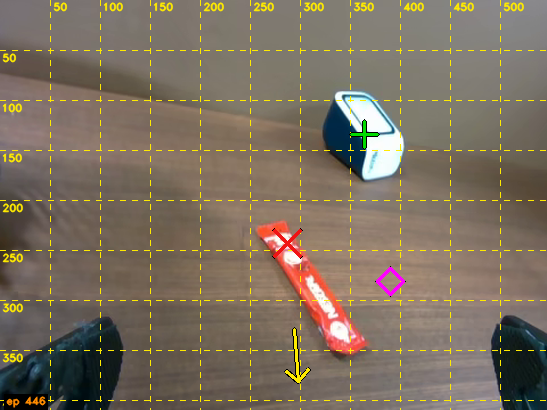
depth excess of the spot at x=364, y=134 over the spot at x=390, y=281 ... 13.9 centimetres
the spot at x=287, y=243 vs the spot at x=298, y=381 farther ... the spot at x=287, y=243
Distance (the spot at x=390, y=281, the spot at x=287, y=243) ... 11.2 centimetres
